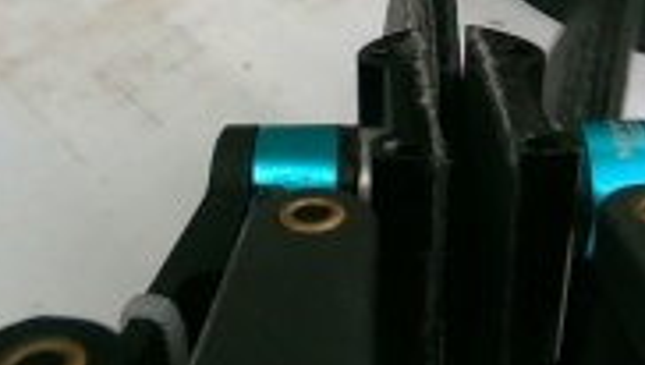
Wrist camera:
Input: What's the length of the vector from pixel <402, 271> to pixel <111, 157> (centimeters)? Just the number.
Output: 14.1
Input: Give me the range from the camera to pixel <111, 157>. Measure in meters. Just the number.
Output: 0.214
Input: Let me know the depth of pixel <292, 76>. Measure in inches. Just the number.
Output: 9.2
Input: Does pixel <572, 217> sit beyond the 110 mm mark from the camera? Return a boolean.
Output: False
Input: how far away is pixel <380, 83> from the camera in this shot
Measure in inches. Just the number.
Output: 4.2
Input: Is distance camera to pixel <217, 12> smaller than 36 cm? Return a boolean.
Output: True
